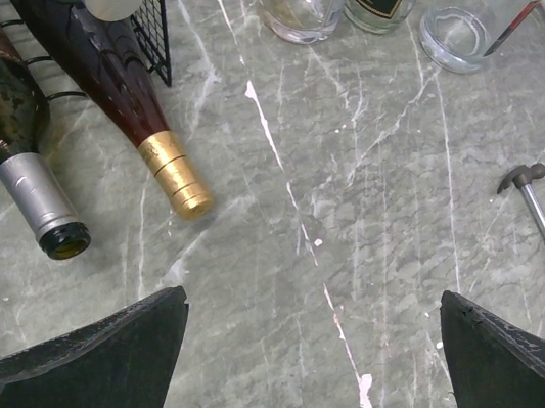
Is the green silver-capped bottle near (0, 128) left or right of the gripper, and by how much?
My estimate is 207 millimetres left.
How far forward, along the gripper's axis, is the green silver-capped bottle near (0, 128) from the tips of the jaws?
It's 153 millimetres.
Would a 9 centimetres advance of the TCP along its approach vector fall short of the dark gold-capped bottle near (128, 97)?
Yep.
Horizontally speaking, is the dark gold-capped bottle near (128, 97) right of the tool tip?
Nope.
